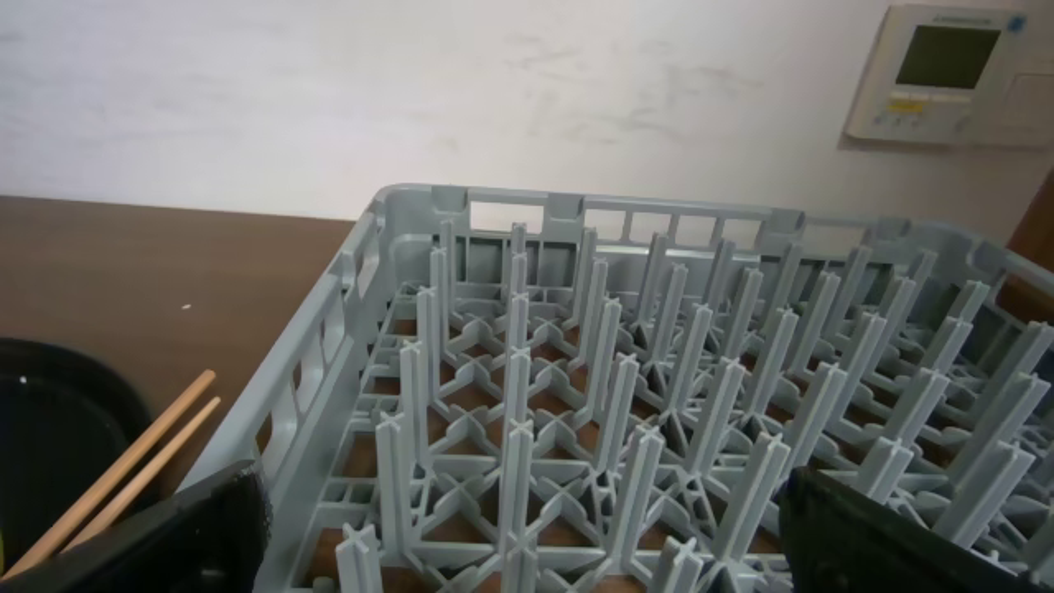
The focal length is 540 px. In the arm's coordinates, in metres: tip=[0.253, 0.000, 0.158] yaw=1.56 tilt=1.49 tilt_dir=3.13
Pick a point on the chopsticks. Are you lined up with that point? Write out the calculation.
Chopsticks: pixel (124, 470)
Where the gripper would land, going straight down: below the image
Error right in the image ≈ -0.192 m
Error up in the image ≈ 0.121 m
Image right, in the arm's axes = (cos(yaw), sin(yaw)) = (cos(1.56), sin(1.56)) = (0.011, 1.000)
Image up, in the arm's axes = (-sin(yaw), cos(yaw)) = (-1.000, 0.011)
Move = error right × image right + error up × image up = -0.192 × (0.011, 1.000) + 0.121 × (-1.000, 0.011) = (-0.123, -0.191) m
New position = tip + move = (0.253, 0.000) + (-0.123, -0.191) = (0.130, -0.191) m
Distance to move = √((-0.123)² + (-0.191)²) = 0.227 m
Lined up (within 0.02 m)? 0.227 ≥ 0.02, so no
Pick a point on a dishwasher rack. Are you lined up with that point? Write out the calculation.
Dishwasher rack: pixel (659, 378)
Where the gripper would land, going straight down: below the image
Error right in the image ≈ 0.104 m
Error up in the image ≈ 0.238 m
Image right, in the arm's axes = (cos(yaw), sin(yaw)) = (cos(1.56), sin(1.56)) = (0.011, 1.000)
Image up, in the arm's axes = (-sin(yaw), cos(yaw)) = (-1.000, 0.011)
Move = error right × image right + error up × image up = 0.104 × (0.011, 1.000) + 0.238 × (-1.000, 0.011) = (-0.237, 0.107) m
New position = tip + move = (0.253, 0.000) + (-0.237, 0.107) = (0.016, 0.107) m
Distance to move = √((-0.237)² + 0.107²) = 0.260 m
Lined up (within 0.02 m)? 0.260 ≥ 0.02, so no
